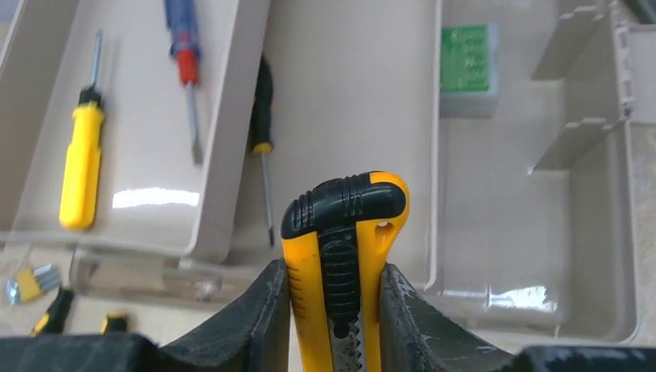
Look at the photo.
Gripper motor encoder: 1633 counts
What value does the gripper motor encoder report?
1633 counts
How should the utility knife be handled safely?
Hold it by the handle, with the blade retracted.
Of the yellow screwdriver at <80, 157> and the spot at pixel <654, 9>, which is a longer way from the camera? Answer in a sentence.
The spot at pixel <654, 9> is further away.
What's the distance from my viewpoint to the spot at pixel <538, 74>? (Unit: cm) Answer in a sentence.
It's about 44.3 centimetres away.
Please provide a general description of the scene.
Several pale grey trays rest on a light surface and hold a few hand tools, including screwdrivers, along with a small block with a green top. In the foreground, dark gripper fingers hold a yellow and black utility knife. A few more small items lie at the lower left.
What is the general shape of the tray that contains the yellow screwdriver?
Rectangular with rounded corners
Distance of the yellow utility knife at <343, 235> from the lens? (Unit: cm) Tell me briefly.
Roughly 11.9 centimetres from the viewpoint.
